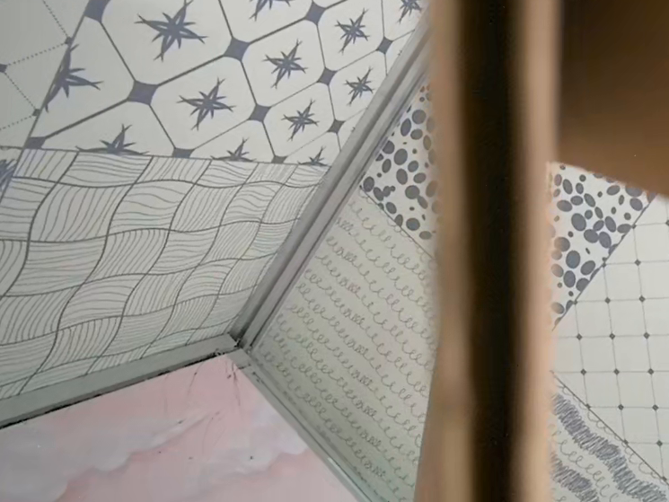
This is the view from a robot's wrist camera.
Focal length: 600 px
what is distance of the surface at (118, 156) to the camera
(Unit: cm) Just the number.
59
Who's closer to the camera, the surface at (84, 46) or the surface at (337, 124)?
surface at (84, 46)
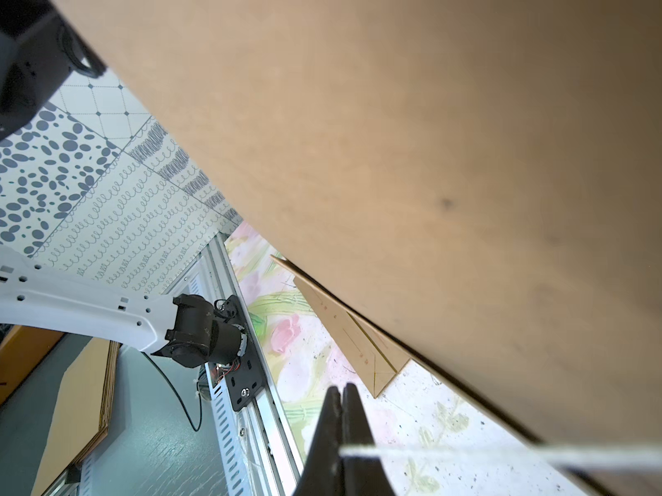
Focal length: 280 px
what is distance of the surface at (219, 208) to the camera
(Unit: cm) Just the number.
69
Who's closer to the camera, the surface at (199, 468) or the surface at (154, 199)?
surface at (199, 468)
